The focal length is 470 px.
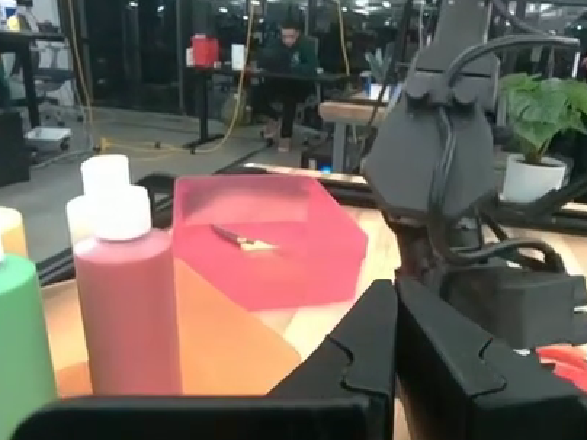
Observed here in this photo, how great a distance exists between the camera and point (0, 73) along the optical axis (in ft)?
13.100

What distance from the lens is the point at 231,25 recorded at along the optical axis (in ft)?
14.390

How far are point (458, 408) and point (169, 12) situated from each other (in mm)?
5035

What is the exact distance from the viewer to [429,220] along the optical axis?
0.734ft

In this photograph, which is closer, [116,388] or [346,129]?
[116,388]

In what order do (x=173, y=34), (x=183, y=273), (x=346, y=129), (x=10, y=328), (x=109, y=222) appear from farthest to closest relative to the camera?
(x=173, y=34)
(x=346, y=129)
(x=183, y=273)
(x=109, y=222)
(x=10, y=328)

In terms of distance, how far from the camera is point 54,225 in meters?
2.903

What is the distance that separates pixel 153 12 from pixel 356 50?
1997 millimetres

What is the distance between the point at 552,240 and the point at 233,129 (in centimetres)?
398.2

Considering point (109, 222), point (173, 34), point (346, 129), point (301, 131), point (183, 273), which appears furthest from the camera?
point (173, 34)

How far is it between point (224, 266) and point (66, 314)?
0.423 feet

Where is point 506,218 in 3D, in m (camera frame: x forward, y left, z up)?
(0.702, -0.334, 0.002)

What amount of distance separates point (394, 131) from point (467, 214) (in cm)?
5.5

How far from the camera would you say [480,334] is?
0.072 meters

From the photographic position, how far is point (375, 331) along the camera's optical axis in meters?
0.075

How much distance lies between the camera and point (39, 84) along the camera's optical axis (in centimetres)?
419.9

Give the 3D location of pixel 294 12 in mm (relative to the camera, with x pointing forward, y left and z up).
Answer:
(4138, -17, 1817)

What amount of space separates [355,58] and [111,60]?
2.440m

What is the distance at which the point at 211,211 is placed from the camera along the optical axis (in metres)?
0.662

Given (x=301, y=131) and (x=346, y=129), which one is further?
(x=301, y=131)

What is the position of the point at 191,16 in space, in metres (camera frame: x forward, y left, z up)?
(4.486, 0.927, 1.878)

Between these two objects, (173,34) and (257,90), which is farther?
(173,34)

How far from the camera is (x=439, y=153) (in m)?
0.224
